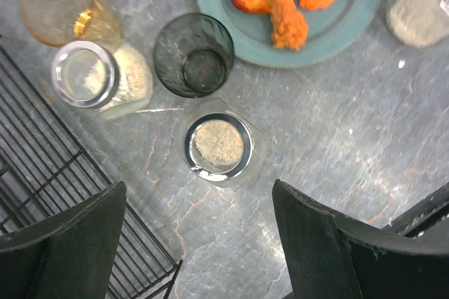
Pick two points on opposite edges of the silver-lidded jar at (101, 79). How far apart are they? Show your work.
Actual span ≈ 11.0 cm
Opposite edges: (52, 81), (152, 78)
Span in pixels = √((152 − 52)² + (81 − 78)²) = 100 px
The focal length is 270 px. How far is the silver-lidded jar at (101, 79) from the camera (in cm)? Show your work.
Depth = focal length × actual span ÷ span in pixels = 270 × 11.0 ÷ 100 = 29.7 cm
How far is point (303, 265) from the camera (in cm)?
10.5
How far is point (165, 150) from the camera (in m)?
0.376
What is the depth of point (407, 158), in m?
0.335
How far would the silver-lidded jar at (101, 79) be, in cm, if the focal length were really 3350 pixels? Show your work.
Depth = focal length × actual span ÷ span in pixels = 3350 × 11.0 ÷ 100 = 368.5 cm
